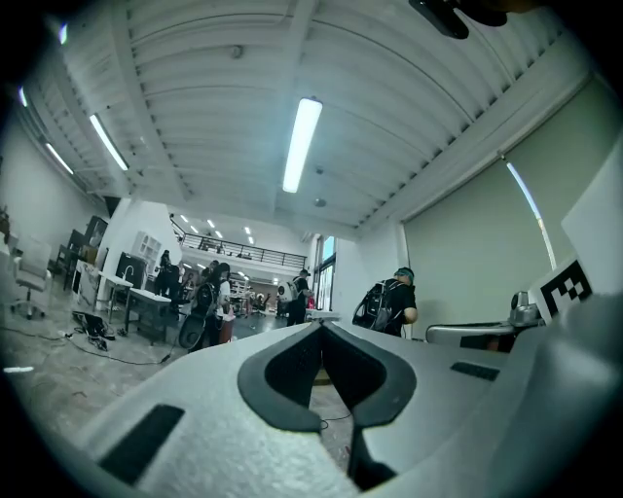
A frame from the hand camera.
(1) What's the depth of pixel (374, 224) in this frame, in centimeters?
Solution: 268.6
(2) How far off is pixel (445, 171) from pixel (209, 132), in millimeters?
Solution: 2910
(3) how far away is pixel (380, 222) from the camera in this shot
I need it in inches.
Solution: 101.5
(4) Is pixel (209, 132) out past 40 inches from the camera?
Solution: Yes
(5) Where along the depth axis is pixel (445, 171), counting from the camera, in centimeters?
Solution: 131.5
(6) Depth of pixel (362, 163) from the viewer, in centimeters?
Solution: 172.6
